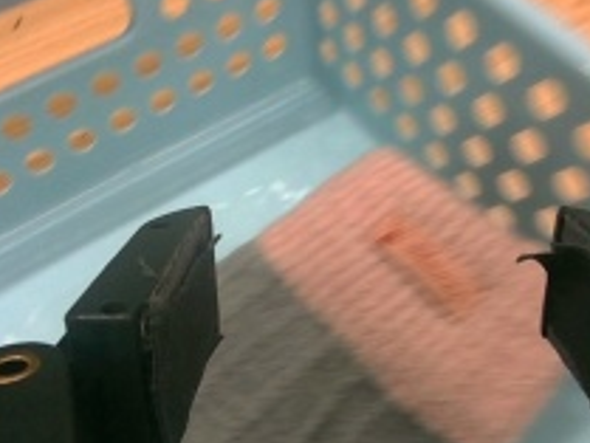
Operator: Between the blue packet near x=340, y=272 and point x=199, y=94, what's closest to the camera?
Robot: There isn't a blue packet in this view.
